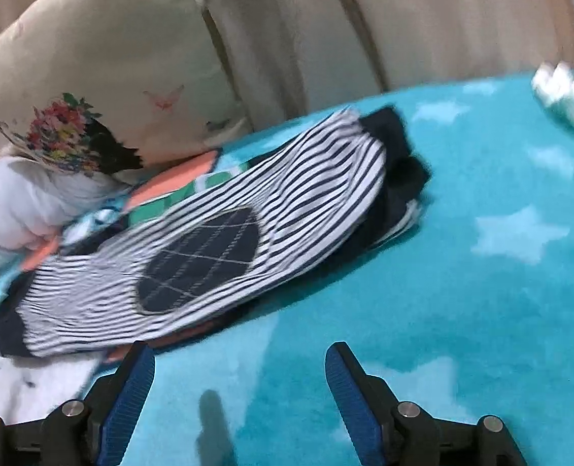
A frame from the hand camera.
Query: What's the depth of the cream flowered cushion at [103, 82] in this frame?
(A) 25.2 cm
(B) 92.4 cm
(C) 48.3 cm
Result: A
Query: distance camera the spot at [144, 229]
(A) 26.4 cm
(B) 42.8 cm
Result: A
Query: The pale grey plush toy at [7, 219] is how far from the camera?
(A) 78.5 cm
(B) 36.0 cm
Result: B
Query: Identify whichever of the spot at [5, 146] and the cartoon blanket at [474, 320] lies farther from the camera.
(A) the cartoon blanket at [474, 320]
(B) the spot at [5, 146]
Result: B
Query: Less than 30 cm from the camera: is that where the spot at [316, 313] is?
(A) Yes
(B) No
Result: A
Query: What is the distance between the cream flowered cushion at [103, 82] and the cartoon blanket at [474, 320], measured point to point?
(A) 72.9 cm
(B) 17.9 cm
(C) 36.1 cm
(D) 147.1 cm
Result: C
